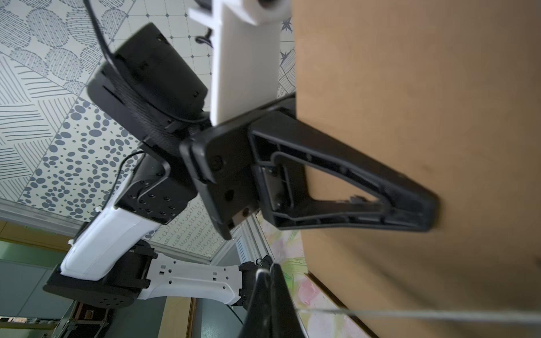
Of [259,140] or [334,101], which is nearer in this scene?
[334,101]

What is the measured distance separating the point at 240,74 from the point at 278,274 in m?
0.094

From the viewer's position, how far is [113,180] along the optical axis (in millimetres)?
544

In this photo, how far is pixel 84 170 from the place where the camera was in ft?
1.661

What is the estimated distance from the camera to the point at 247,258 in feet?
2.209

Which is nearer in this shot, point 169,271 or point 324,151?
point 324,151

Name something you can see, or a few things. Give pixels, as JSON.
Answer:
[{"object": "thin white string", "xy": [411, 314]}]

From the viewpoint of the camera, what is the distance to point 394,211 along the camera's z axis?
0.075 m

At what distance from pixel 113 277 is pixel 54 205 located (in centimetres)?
41.1

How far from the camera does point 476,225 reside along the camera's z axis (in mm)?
61

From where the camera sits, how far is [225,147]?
0.093 meters

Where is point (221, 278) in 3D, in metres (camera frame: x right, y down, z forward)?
(-0.106, 0.221, 0.419)

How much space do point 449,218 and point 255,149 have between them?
0.079 meters

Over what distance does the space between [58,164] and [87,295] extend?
15.29 inches

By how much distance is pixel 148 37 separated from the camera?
0.424ft

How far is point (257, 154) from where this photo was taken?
0.100 metres

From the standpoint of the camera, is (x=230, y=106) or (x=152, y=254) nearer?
(x=230, y=106)

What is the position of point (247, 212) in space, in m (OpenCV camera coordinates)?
(-0.015, 0.027, 0.126)
